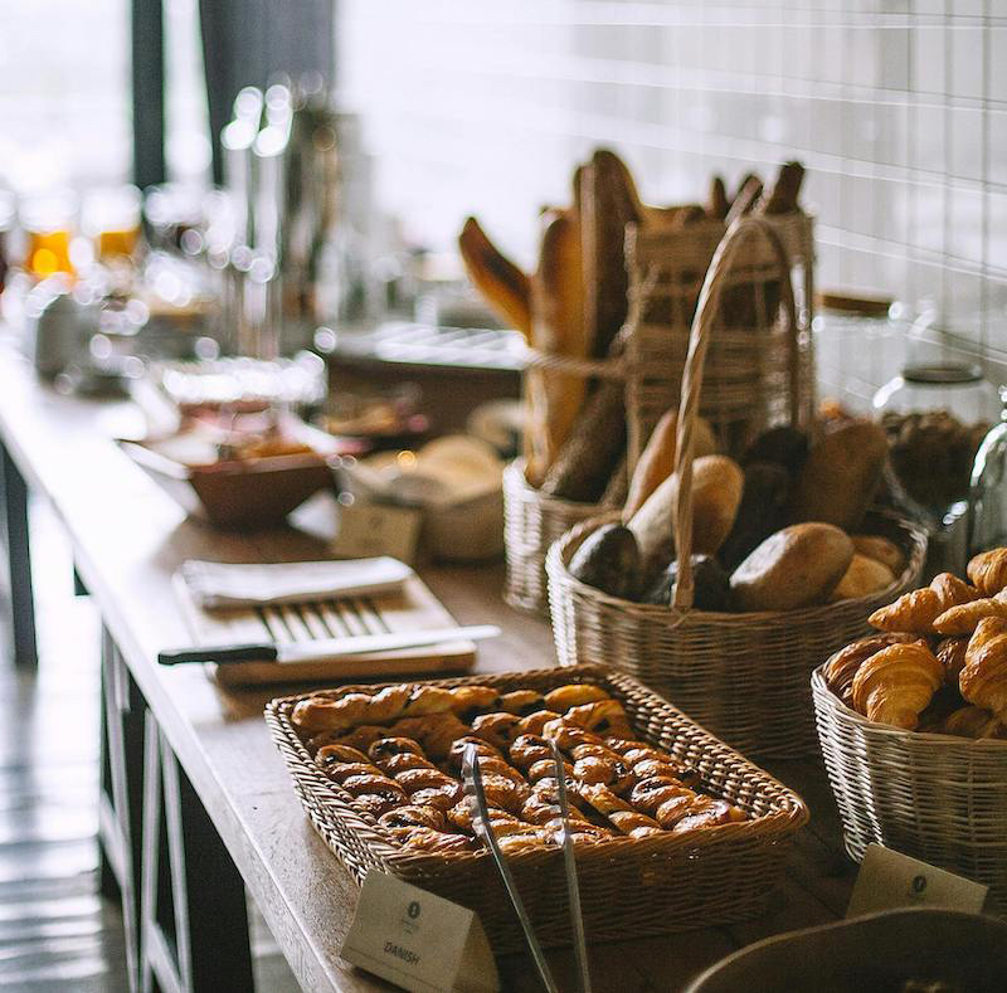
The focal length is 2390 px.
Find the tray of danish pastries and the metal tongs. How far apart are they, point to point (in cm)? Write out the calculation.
Tray of danish pastries: pixel (617, 783), depth: about 186.0 cm
Metal tongs: pixel (505, 870), depth: about 164.3 cm
Gap across the image: about 9.3 cm
Depth gap = 186.0 - 164.3 = 21.7 cm
Total distance = sqrt(gap across the image^2 + depth gap^2) = sqrt(9.3^2 + 21.7^2) = 23.6 cm
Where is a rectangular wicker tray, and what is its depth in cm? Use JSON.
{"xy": [602, 866], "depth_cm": 170.4}
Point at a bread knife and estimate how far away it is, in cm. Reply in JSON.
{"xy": [324, 647], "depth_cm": 228.7}
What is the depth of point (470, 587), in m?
2.674
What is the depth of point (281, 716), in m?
1.972
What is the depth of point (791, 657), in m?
2.077
